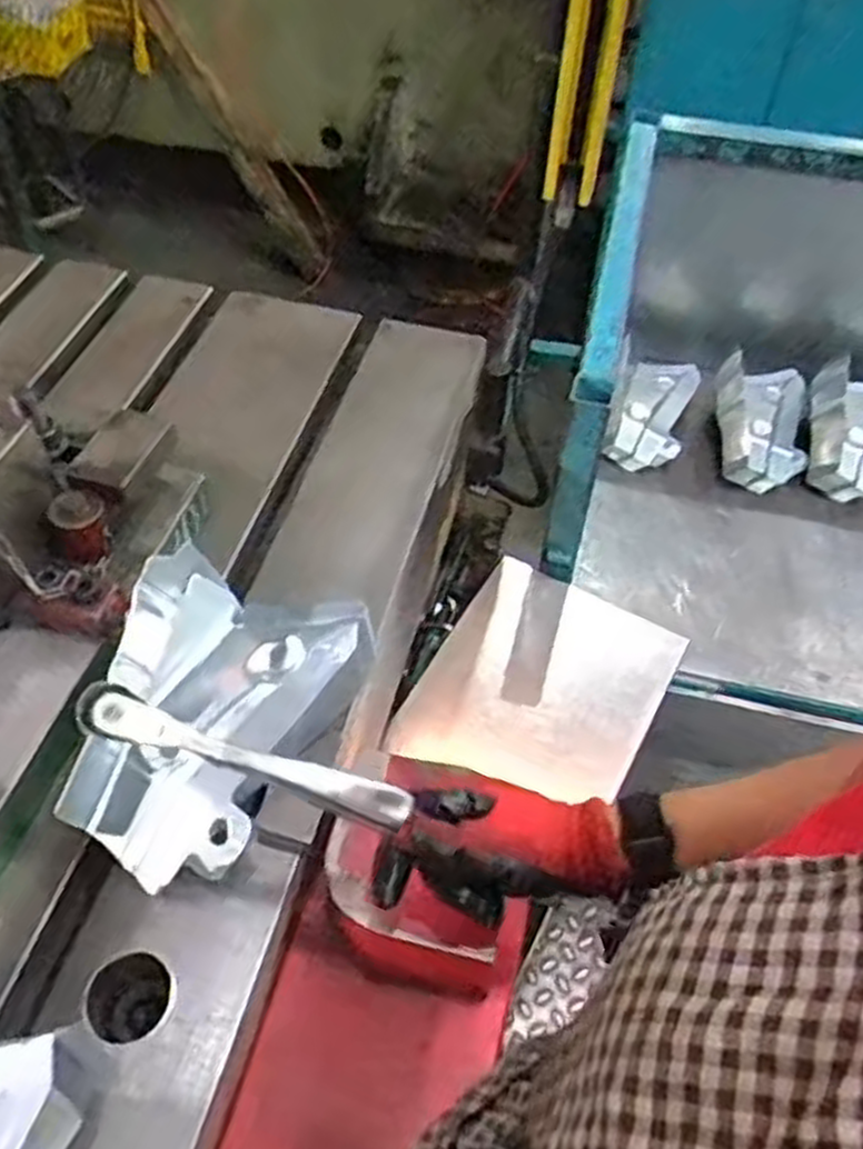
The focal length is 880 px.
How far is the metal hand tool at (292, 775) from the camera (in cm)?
44.5
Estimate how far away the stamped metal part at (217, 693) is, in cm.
59.9
